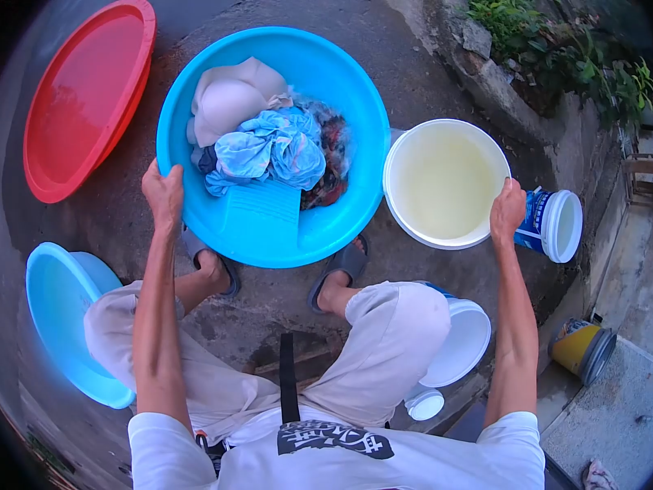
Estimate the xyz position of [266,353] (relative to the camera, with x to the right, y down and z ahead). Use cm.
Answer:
(-19.7, 35.0, 74.4)

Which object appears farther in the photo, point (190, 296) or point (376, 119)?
point (376, 119)

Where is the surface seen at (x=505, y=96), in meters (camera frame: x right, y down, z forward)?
(0.565, -0.481, 0.543)

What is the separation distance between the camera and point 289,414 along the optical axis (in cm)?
36.0

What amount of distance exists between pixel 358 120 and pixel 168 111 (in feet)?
1.377

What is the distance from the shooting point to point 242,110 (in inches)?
16.37

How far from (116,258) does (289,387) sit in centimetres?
64.3

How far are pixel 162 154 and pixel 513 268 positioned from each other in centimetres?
59.0

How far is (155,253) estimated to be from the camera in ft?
0.957

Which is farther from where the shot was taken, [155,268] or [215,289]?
[215,289]

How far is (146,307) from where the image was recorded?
258 mm

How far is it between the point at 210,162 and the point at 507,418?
615mm

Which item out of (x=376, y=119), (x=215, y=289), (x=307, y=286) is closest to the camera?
(x=376, y=119)

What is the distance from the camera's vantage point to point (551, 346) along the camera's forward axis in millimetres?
934

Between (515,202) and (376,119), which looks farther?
(376,119)

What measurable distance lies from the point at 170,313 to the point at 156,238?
10.5 cm

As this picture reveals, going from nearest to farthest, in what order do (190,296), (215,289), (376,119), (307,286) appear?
(190,296), (376,119), (215,289), (307,286)

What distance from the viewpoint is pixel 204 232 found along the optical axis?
1.248 ft

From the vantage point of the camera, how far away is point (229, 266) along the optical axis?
64.8cm

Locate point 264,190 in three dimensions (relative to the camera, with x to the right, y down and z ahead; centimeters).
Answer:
(-12.0, -10.4, 46.3)

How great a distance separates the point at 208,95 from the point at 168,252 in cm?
29.0

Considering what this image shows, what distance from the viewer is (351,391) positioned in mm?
369

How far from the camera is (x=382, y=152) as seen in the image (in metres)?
0.535
